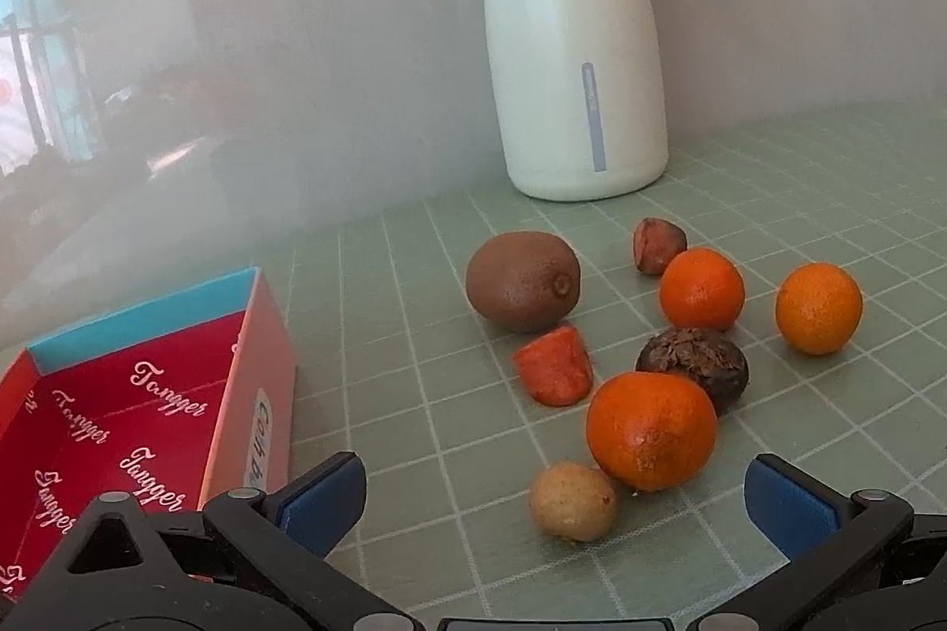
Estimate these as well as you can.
If this photo were flipped horizontally, which side would the small brown nut located at 659,240 be on, right or left? Answer: Left
With equal real widths, which would appear narrower in the image: the small tan round fruit located at 572,500 or the small brown nut located at 659,240? Answer: The small brown nut
If I tell someone to run a cable straight from the camera to one object, which needs less cable, the small tan round fruit located at 572,500 or the small brown nut located at 659,240? Answer: The small tan round fruit
